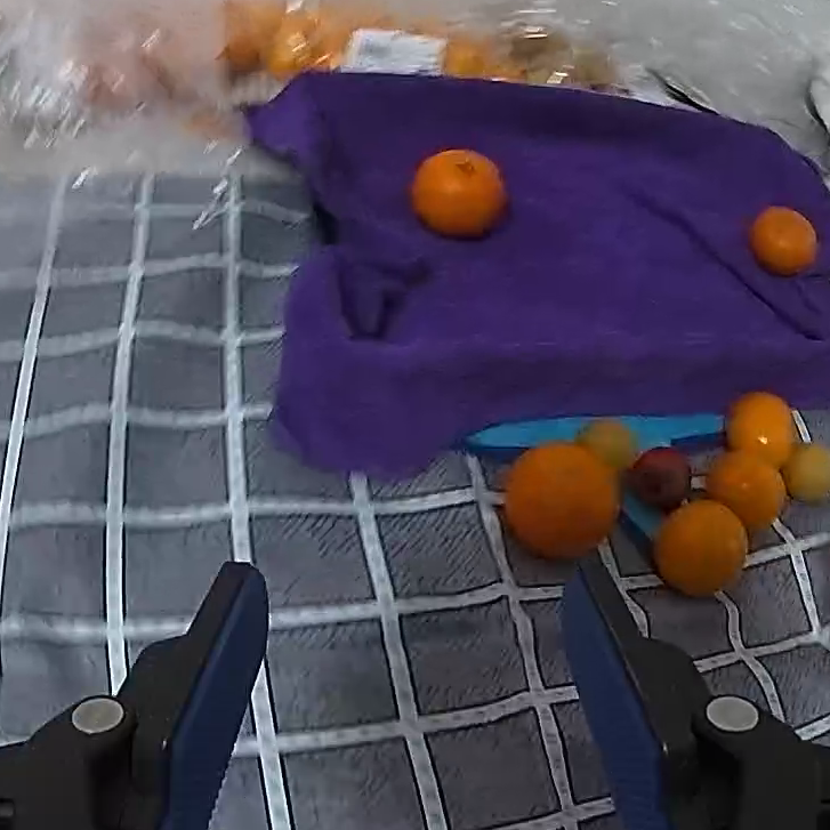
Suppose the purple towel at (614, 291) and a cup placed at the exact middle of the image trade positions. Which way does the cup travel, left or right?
right
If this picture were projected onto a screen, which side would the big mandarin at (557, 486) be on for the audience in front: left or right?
right
